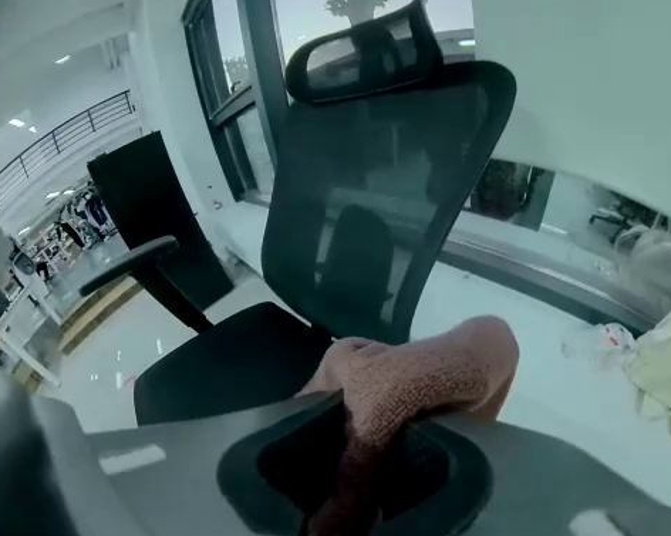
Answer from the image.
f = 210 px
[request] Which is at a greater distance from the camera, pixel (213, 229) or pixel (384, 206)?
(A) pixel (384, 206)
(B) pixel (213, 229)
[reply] (B) pixel (213, 229)
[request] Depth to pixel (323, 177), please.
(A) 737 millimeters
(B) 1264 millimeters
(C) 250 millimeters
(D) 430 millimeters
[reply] (D) 430 millimeters
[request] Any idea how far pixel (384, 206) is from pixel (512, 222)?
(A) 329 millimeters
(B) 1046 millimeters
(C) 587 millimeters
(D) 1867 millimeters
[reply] (C) 587 millimeters
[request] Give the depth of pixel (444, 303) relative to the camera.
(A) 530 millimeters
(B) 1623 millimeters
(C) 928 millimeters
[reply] (A) 530 millimeters
